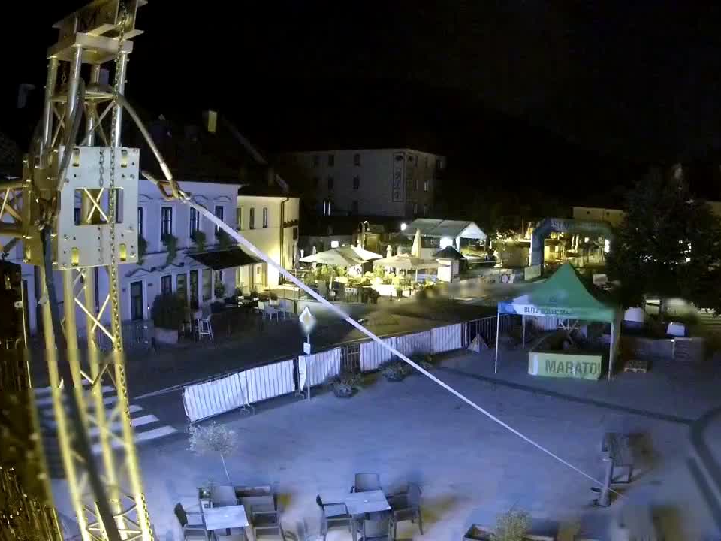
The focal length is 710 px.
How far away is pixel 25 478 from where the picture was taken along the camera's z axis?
13.3 feet

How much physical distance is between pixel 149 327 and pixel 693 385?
50.9 ft

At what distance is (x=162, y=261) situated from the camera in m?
25.7

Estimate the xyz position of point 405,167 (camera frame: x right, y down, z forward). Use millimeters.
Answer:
(3540, -7956, 54888)

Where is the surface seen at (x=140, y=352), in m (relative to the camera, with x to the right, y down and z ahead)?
(-6.19, 2.32, 20.33)

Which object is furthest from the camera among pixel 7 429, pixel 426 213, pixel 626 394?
pixel 426 213

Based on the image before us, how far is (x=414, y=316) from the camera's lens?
27580 mm

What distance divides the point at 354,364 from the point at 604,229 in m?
28.2

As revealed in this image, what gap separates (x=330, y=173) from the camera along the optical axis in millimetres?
57131

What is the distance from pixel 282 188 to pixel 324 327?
1201cm

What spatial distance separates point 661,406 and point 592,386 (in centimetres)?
200

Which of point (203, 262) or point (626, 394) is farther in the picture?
point (203, 262)

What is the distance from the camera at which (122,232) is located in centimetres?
479

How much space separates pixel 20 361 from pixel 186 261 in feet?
74.4

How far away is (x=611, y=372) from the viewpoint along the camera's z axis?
18128 millimetres

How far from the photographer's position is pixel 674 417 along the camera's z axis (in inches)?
589

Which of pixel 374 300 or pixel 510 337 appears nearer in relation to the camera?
pixel 510 337

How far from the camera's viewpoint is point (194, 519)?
30.8ft

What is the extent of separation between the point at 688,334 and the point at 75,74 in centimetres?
2212

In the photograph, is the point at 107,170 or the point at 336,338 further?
the point at 336,338

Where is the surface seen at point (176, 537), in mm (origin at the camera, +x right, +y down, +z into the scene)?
(-2378, 3468, 9352)

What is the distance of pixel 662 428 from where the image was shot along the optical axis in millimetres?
14197

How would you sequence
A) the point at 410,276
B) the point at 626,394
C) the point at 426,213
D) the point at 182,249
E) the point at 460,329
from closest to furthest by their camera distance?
the point at 626,394 < the point at 460,329 < the point at 182,249 < the point at 410,276 < the point at 426,213
